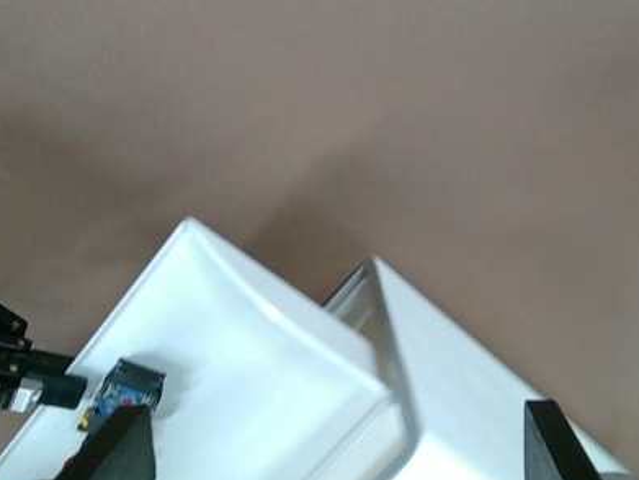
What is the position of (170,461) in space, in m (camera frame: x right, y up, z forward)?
(-0.103, -0.154, 0.469)

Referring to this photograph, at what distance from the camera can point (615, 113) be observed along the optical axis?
532mm

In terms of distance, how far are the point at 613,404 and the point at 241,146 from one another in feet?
1.458

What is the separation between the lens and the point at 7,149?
545 mm

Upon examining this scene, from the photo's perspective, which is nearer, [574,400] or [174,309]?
[174,309]

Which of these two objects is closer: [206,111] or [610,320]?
[206,111]

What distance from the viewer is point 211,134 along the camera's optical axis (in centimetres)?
54.1

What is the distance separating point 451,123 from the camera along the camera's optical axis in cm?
53.6

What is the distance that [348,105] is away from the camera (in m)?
0.532

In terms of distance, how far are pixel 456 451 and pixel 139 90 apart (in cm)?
37.7

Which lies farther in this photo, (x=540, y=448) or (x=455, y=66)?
(x=455, y=66)

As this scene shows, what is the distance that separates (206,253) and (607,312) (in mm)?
395

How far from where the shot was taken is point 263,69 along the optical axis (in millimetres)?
523

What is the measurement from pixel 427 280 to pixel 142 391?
0.268 m

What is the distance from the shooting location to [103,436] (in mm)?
141

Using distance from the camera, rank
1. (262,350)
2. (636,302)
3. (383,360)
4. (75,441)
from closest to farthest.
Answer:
(383,360)
(262,350)
(75,441)
(636,302)

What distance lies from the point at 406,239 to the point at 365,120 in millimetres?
114

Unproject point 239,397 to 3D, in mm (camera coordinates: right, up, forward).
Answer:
(-54, -107, 453)

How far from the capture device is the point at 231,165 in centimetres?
54.9

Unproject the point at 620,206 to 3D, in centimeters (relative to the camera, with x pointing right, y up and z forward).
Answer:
(27.7, 3.0, 55.9)

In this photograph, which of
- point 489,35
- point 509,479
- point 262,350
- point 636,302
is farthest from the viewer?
point 636,302

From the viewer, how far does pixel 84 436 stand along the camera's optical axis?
46.8 centimetres

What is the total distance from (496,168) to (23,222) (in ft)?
1.350
